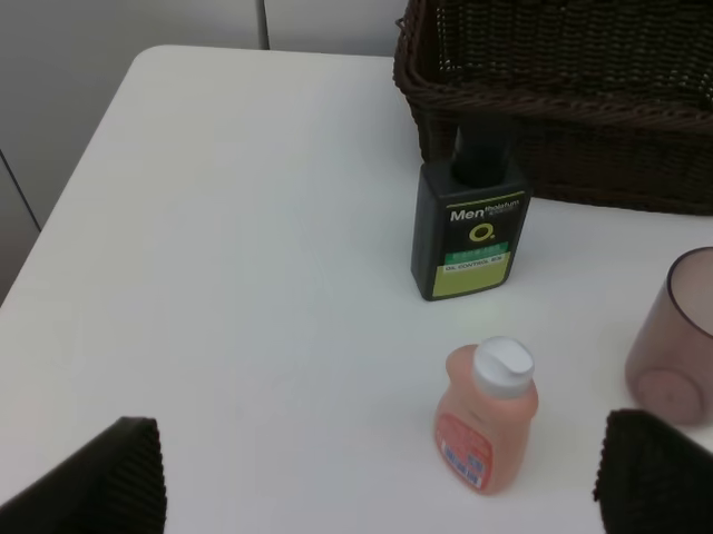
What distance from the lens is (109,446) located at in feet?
0.34

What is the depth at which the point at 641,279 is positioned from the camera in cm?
54.4

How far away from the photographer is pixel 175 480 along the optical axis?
43.7 cm

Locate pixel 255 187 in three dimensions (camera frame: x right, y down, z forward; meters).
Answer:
(-0.097, -0.076, 0.611)

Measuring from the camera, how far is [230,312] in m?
0.52

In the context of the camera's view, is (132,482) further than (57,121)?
No

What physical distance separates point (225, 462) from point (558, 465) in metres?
0.22

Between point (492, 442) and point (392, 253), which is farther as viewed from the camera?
point (392, 253)

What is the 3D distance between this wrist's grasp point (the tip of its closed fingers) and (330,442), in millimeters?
342

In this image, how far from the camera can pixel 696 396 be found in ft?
1.38

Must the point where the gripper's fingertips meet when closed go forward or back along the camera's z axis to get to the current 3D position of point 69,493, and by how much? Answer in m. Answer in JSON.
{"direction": "back", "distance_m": 0.032}

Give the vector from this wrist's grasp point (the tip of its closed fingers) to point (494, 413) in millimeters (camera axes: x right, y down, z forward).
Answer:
(69, 48, 249)

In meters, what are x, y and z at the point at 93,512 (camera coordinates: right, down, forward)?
(-0.037, 0.033, 0.094)

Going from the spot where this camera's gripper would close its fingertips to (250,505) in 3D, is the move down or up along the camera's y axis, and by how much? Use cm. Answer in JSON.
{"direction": "down", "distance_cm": 11.7}

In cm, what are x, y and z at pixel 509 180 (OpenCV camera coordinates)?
(9.9, -6.1, 45.7)

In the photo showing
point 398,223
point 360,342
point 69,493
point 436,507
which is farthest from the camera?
point 398,223

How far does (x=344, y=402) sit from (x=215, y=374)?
0.10m

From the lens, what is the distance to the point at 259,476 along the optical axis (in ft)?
1.44

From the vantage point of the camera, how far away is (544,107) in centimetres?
50.1

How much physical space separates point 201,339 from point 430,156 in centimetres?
23.8

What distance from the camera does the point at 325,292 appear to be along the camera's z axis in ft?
1.75

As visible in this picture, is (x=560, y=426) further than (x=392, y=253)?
No

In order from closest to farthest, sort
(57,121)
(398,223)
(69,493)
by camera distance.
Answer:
(69,493) → (398,223) → (57,121)

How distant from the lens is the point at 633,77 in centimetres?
70.4

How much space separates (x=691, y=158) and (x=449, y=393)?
286 mm

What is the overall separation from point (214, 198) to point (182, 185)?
0.04 m

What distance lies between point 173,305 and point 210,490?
0.508 ft
